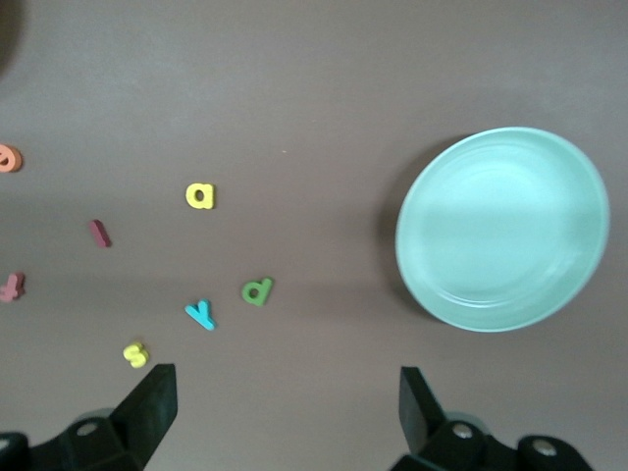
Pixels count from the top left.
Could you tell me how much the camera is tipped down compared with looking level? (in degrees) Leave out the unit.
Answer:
76
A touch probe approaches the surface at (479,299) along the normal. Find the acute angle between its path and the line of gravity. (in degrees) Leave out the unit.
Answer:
17
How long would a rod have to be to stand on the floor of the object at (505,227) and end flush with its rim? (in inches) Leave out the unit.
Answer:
0.9
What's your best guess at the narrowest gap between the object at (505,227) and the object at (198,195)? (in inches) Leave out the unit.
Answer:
7.0
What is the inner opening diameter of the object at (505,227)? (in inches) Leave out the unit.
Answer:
7.5
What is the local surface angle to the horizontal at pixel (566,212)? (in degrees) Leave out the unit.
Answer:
23
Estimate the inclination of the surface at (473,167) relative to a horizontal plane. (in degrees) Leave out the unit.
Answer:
8
